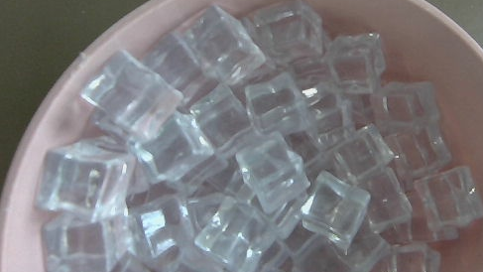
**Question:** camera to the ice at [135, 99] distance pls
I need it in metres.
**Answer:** It's roughly 0.164 m from the lens.

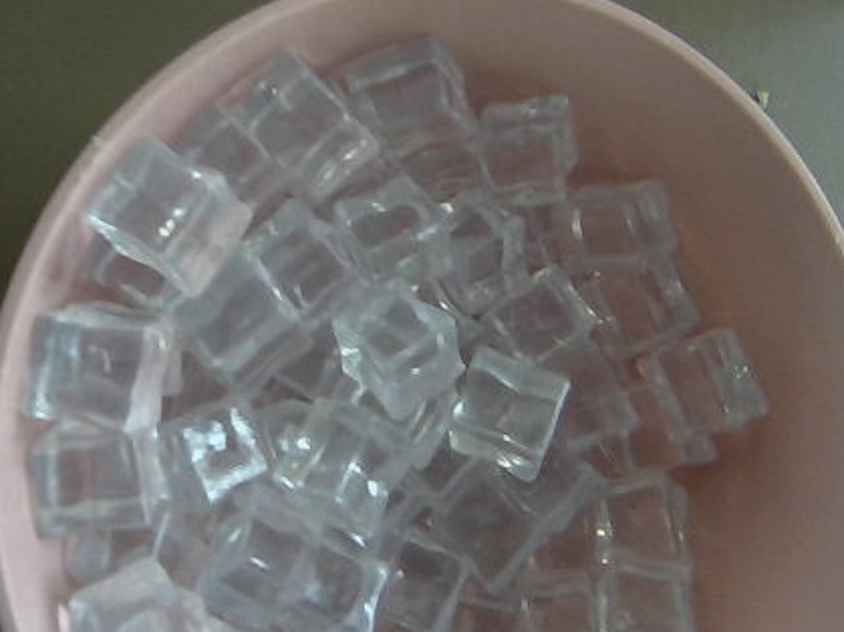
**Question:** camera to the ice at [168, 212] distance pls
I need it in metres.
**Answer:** It's roughly 0.190 m from the lens.

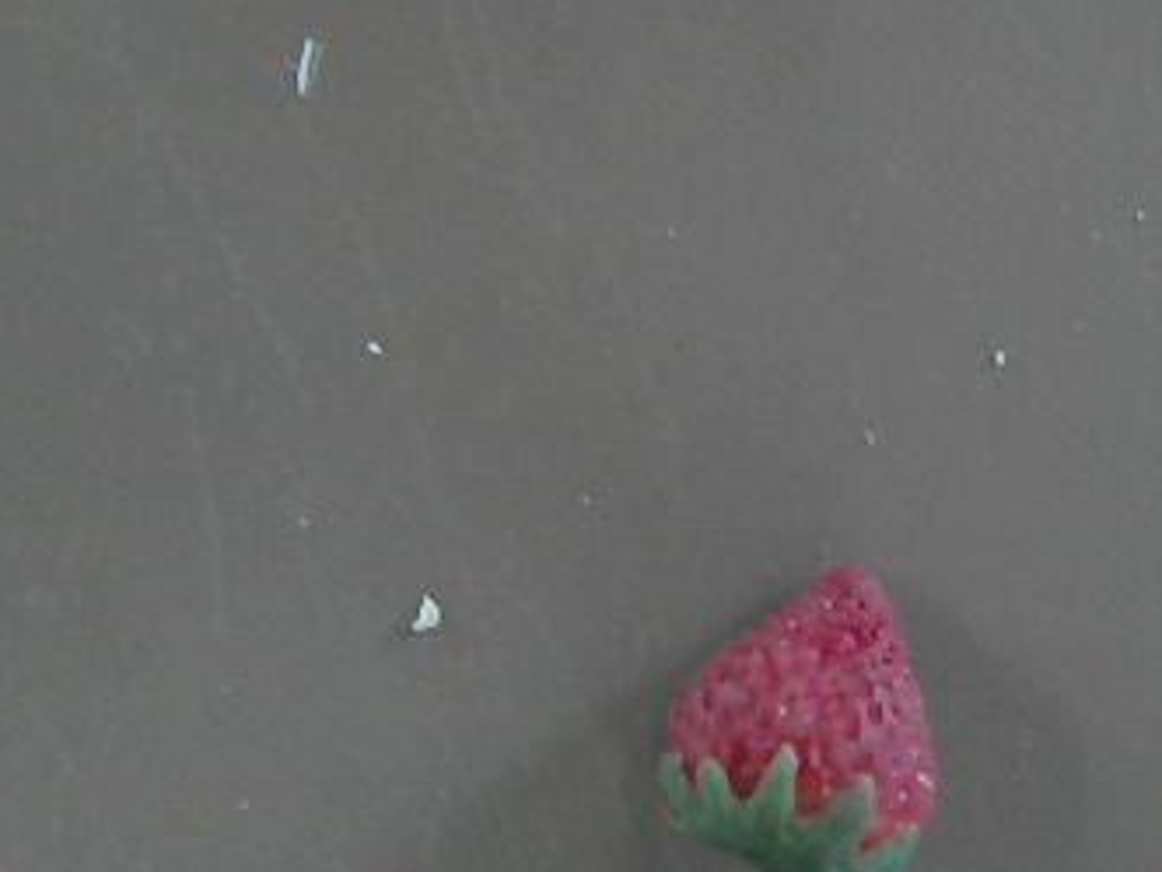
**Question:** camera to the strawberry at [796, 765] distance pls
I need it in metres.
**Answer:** It's roughly 0.178 m from the lens.

